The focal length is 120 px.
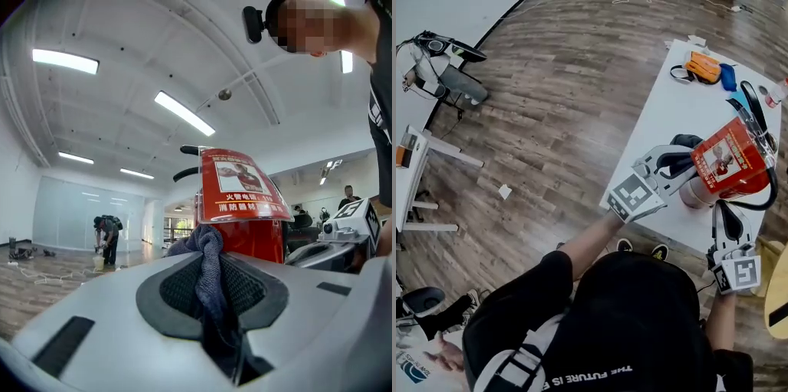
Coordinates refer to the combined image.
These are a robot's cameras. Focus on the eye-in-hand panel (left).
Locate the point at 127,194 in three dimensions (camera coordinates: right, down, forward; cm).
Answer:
(-297.5, -4.7, 472.1)

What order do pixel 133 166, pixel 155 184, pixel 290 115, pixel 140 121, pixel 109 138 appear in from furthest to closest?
pixel 155 184, pixel 133 166, pixel 109 138, pixel 140 121, pixel 290 115

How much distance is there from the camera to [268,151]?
7.736ft

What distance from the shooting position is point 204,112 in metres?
2.47

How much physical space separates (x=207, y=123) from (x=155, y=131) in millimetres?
2033

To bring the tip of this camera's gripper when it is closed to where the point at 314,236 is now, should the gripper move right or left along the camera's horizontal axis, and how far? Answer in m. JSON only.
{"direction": "right", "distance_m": 1.116}

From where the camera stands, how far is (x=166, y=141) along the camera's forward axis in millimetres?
2688

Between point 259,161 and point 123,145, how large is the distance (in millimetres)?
4506

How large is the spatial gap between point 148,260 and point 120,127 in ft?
13.89

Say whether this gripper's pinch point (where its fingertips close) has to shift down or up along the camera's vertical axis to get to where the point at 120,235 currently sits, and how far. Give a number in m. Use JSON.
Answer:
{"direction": "down", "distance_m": 1.544}

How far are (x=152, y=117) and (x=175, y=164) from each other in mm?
2342

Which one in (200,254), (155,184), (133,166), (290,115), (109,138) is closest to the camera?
(200,254)

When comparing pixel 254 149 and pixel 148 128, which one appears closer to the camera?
pixel 254 149

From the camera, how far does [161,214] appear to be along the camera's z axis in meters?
5.61

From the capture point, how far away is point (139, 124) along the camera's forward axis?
2912 mm

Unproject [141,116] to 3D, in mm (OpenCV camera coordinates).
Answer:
(-1531, -2146, 2661)

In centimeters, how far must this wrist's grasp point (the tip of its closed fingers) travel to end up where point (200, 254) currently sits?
2.1

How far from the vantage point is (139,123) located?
2882mm

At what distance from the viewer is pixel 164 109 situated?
8.283 feet

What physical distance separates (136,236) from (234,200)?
18.417 ft

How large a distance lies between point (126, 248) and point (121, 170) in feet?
10.32

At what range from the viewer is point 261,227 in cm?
11.3

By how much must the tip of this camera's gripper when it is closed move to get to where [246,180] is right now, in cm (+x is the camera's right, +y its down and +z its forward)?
(3.8, -7.1, 1.8)

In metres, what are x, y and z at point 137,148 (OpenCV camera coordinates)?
(-2.187, -1.746, 3.925)

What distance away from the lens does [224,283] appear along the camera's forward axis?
89 mm

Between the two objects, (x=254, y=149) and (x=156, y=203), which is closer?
(x=254, y=149)
